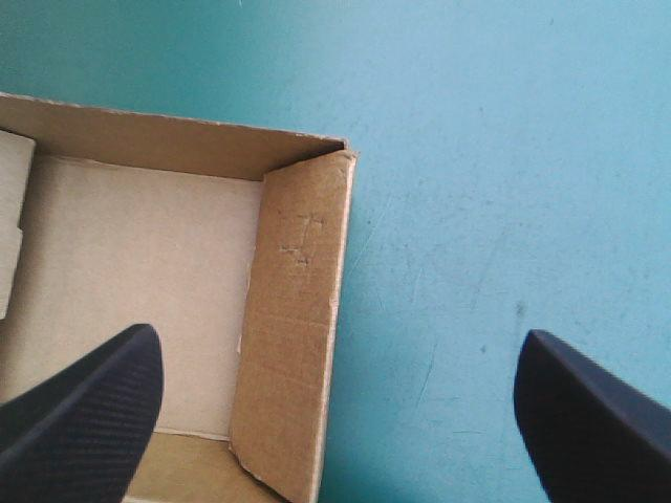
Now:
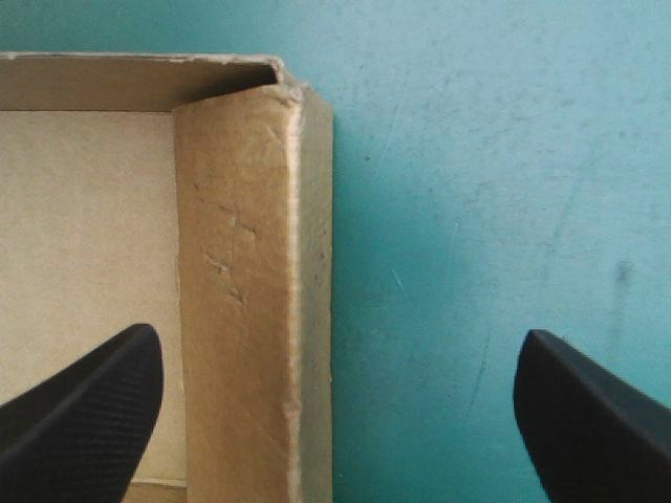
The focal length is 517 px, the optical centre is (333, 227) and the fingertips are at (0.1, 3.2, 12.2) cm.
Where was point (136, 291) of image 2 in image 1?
[208, 293]
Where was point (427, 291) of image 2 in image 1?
[399, 310]
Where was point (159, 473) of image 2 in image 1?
[201, 428]
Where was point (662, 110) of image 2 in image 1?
[543, 213]
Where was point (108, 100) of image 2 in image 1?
[218, 165]
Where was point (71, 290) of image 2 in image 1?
[164, 288]
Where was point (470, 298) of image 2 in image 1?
[425, 317]
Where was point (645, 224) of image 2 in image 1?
[533, 279]
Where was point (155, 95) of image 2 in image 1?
[255, 164]
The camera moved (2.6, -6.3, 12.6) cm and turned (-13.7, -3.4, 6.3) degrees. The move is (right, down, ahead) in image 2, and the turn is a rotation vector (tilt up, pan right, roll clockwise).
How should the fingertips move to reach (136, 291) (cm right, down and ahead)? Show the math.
Same point in image 1: (208, 293)
Lens distortion: small
Corrected for the turn = (208, 293) rotated by (13.7, 3.4, -6.3) degrees = (242, 180)
Disparity in y = 180 - 291 = -111 px
Pixels from centre = 180 - 227 = -47 px
Depth = (focal length · move down - pixels from centre · move ahead) / disparity = (517 · (-6.3) - (-47) · 12.6) / (-111) = (-3257.1 - (-592.2)) / (-111) = -2664.9 / (-111) = 24.0 cm
Right of the camera = (x - centre x) · depth / focal length = (136 - 333) · 24.0 / 517 = -9.1 cm
Down from the camera = (y - centre y) · depth / focal length = (291 - 227) · 24.0 / 517 = 3.0 cm
From the fingertips = (right, down, depth) - fingertips = (-9.1, 3.0, 24.0) - (0.1, 3.2, 12.2) = (-9.2, -0.2, 11.8) cm
Would closing now pinch that exact spot? no
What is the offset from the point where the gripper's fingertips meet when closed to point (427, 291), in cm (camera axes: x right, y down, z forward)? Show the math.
Same point in image 1: (399, 310)
Lens distortion: small
Corrected for the turn = (399, 310) rotated by (13.7, 3.4, -6.3) degrees = (432, 177)
Disparity in y = 177 - 291 = -114 px
Pixels from centre = 177 - 227 = -50 px
Depth = (focal length · move down - pixels from centre · move ahead) / disparity = (517 · (-6.3) - (-50) · 12.6) / (-114) = (-3257.1 - (-630)) / (-114) = -2627.1 / (-114) = 23.0 cm
Right of the camera = (x - centre x) · depth / focal length = (427 - 333) · 23.0 / 517 = 4.2 cm
Down from the camera = (y - centre y) · depth / focal length = (291 - 227) · 23.0 / 517 = 2.8 cm
From the fingertips = (right, down, depth) - fingertips = (4.2, 2.8, 23.0) - (0.1, 3.2, 12.2) = (4.1, -0.4, 10.8) cm
Would closing now pinch that exact spot? no
